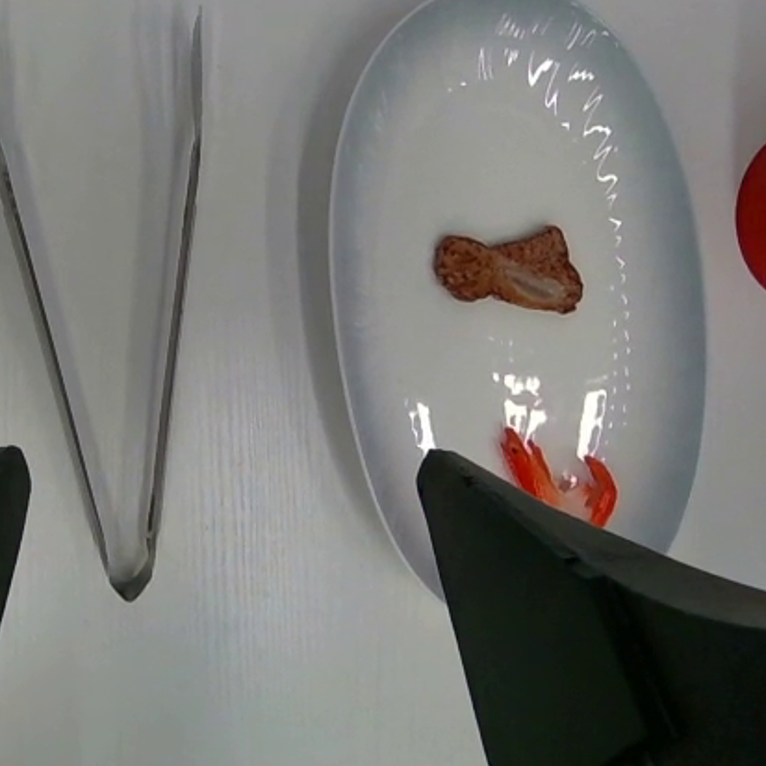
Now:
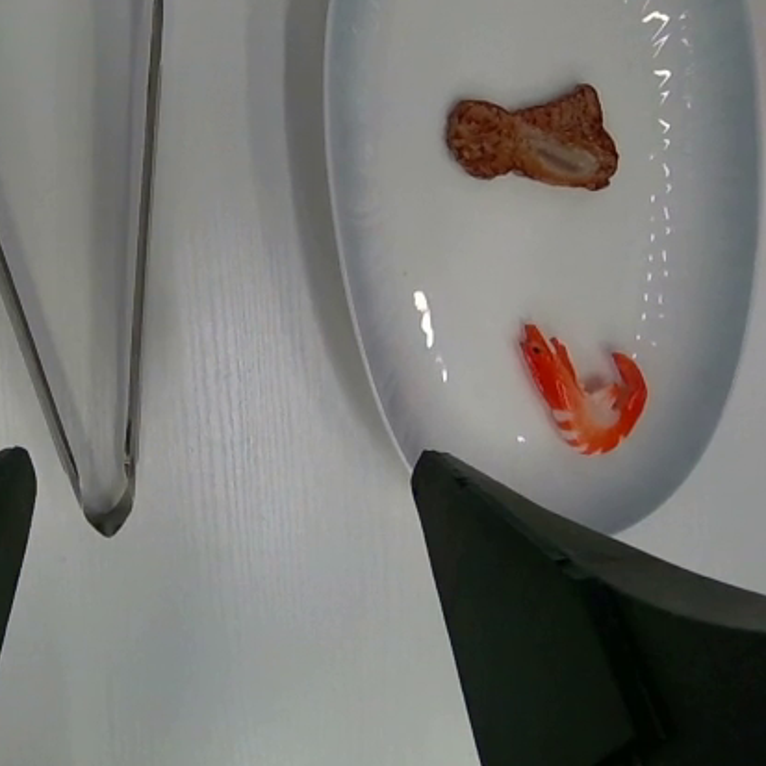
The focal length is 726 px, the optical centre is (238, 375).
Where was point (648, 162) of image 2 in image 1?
[609, 292]
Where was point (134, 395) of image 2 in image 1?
[158, 477]
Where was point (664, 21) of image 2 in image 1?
[615, 181]
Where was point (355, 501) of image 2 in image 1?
[351, 583]
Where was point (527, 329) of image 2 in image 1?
[506, 432]
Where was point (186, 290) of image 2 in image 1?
[208, 387]
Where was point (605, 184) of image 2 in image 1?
[572, 309]
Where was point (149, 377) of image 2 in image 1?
[172, 461]
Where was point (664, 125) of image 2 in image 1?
[621, 262]
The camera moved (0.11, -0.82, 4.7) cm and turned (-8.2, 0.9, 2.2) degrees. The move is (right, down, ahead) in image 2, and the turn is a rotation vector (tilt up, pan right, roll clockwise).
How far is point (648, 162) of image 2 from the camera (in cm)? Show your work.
Match in image 1: (609, 292)
Lens distortion: small
Without the rotation = (609, 292) rotated by (8.2, -0.9, -2.2) degrees = (600, 171)
Disparity in x = 600 − 648 = -48 px
Pixels from centre = 600 − 238 = 362 px
Depth = (focal length × move right − pixels from centre × move ahead) / disparity = (726 × 0.11 − 362 × 4.7) / (-48) = (79.86 − 1701.4) / (-48) = -1621.54 / (-48) = 33.8 cm
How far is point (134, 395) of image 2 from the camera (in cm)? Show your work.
Match in image 1: (158, 477)
Lens distortion: small
Without the rotation = (158, 477) rotated by (8.2, -0.9, -2.2) degrees = (149, 376)
Disparity in y = 376 − 395 = -19 px
Pixels from centre = 376 − 375 = 1 px
Depth = (focal length × move down − pixels from centre × move ahead) / disparity = (726 × (-0.82) − 1 × 4.7) / (-19) = (-595.32 − 4.7) / (-19) = -600.02 / (-19) = 31.6 cm
